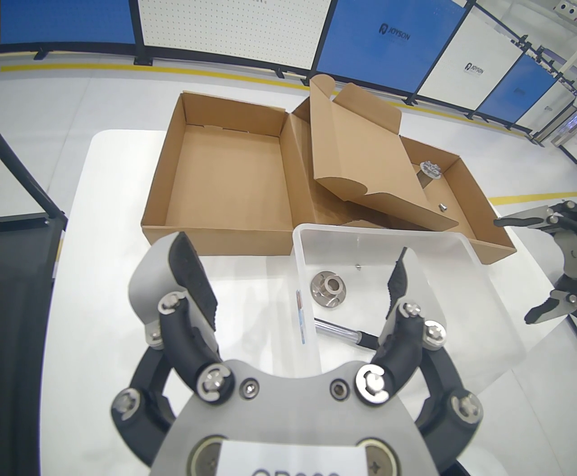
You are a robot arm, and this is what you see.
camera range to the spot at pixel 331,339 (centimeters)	30
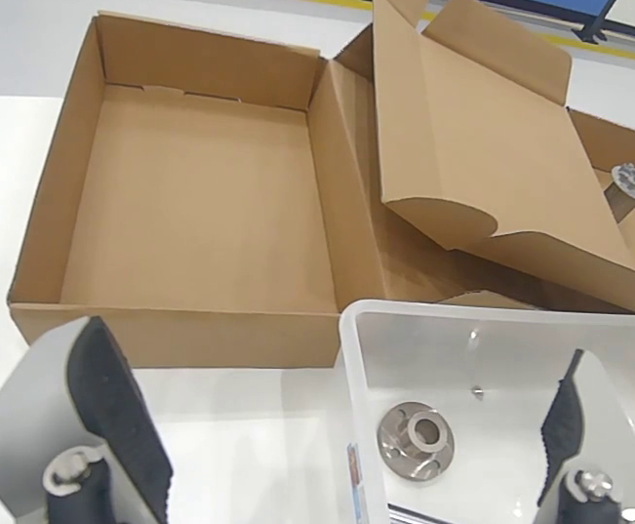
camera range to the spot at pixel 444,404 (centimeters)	35
